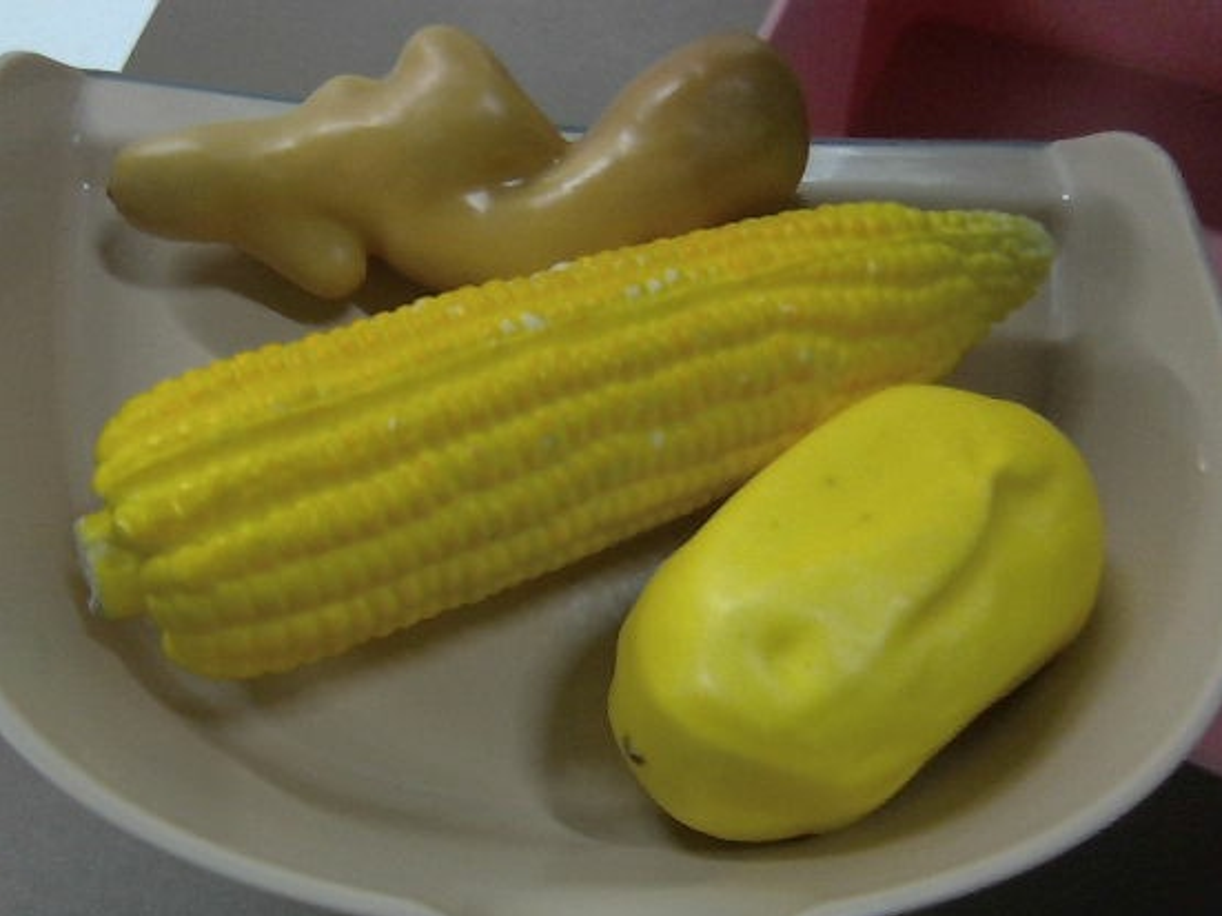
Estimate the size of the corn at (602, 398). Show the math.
Real size ≈ 18.8 cm
Edge pixels: (88, 570), (1049, 249)
Size in pixels = √((1049 - 88)² + (570 - 249)²) = 1013 px
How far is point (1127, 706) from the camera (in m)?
0.17
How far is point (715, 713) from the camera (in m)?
0.15
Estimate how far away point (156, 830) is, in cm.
14.8
